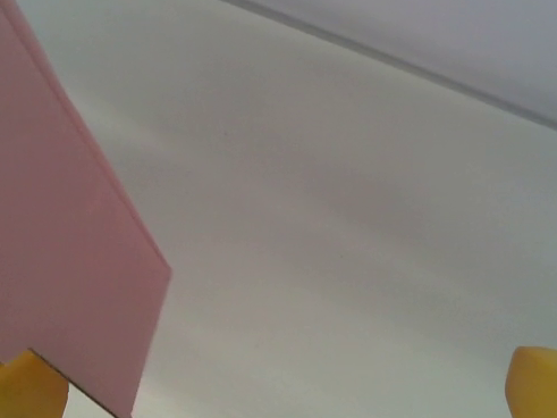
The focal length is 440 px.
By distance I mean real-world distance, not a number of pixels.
Q: How far off is pixel (343,401) from pixel (81,102)?
A: My estimate is 37.1cm.
Q: checking depth order, pixel (416,408) or pixel (385,241) nearer the camera?
A: Pixel (416,408) is nearer.
Q: Can you estimate how far pixel (470,251) is from pixel (431,249)?
A: I get 3.3cm.
Q: Quick one: depth of pixel (456,52)?
A: Looks like 46.8cm.
Q: pixel (470,251) vs pixel (343,401), which is further away
A: It would be pixel (470,251).
Q: distance from camera to pixel (81,102)?
A: The camera is 44.9cm from pixel (81,102).
Q: How far off is pixel (431,249) from whoever took this picture?
A: Estimated at 37.4cm.
Q: Calculate the distance from pixel (416,408) to pixel (456,52).
A: 35.9cm or so.
